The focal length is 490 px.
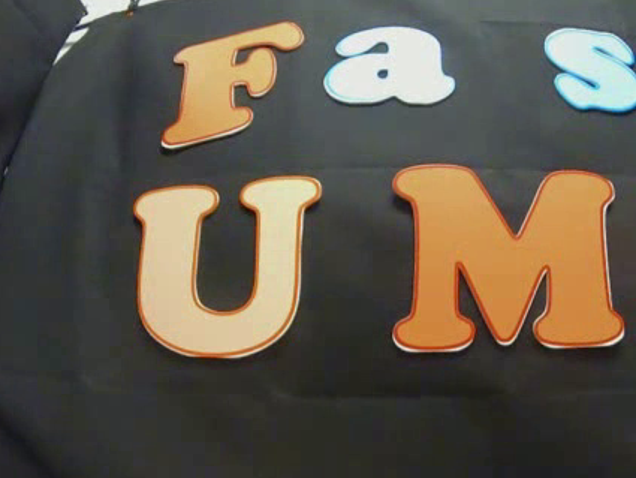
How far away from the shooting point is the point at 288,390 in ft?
2.110

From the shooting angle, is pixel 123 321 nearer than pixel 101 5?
Yes

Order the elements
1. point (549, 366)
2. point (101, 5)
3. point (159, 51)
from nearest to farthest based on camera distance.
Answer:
point (549, 366) → point (159, 51) → point (101, 5)

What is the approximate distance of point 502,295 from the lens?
63.9cm

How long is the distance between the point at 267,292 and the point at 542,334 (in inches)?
16.00

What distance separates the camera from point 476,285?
2.126ft

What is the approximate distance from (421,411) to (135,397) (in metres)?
0.435

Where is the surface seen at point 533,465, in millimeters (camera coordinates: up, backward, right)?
(-367, -567, 309)

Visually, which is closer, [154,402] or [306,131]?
[154,402]

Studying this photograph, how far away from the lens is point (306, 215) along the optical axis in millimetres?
714

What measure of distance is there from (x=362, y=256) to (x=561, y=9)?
0.776 metres

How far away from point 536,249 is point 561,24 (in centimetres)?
59.7

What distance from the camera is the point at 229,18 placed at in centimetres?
94.3

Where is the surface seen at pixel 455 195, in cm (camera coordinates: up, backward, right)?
(7.7, -68.9, 20.3)

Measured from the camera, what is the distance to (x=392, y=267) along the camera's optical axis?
0.672 m

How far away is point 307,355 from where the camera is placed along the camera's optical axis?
0.653 meters

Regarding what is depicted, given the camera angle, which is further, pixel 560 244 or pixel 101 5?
pixel 101 5

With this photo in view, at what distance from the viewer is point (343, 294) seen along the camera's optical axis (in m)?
0.670

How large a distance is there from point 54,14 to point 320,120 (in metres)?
0.890

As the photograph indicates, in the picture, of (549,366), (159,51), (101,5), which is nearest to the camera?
(549,366)

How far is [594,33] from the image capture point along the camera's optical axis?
0.819 meters

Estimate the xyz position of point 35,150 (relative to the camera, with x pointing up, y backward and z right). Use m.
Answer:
(0.219, -0.834, -0.573)

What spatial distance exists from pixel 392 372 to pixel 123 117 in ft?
2.393
